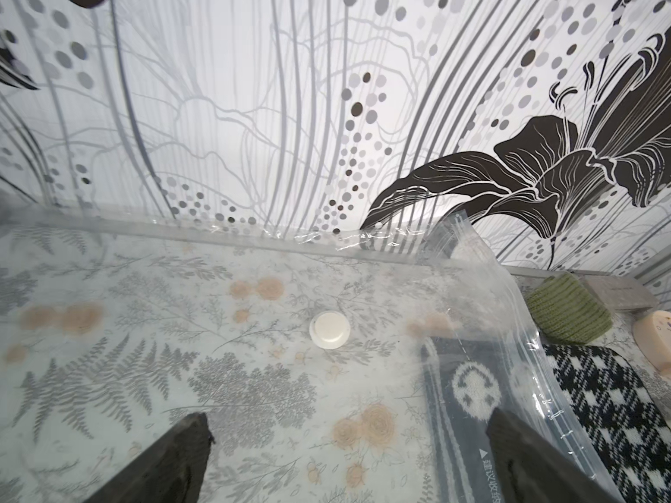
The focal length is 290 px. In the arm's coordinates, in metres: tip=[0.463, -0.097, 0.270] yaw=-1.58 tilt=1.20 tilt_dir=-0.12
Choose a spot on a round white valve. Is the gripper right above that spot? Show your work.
Round white valve: at (328, 324)
Where the gripper would land: (277, 493)
Error right in the picture ≈ 0.041 m
Error up in the picture ≈ 0.165 m
Picture right, in the arm's axes = (cos(yaw), sin(yaw)) = (cos(-1.58), sin(-1.58)) = (-0.009, -1.000)
Picture up, in the arm's axes = (-sin(yaw), cos(yaw)) = (1.000, -0.009)
Move = error right × picture right + error up × picture up = 0.041 × (-0.009, -1.000) + 0.165 × (1.000, -0.009) = (0.165, -0.042) m
Goal = tip + move = (0.463, -0.097) + (0.165, -0.042) = (0.628, -0.139) m
Length of the move = √(0.165² + (-0.042)²) = 0.170 m
Lined up (within 0.02 m)? 0.170 ≥ 0.02, so no
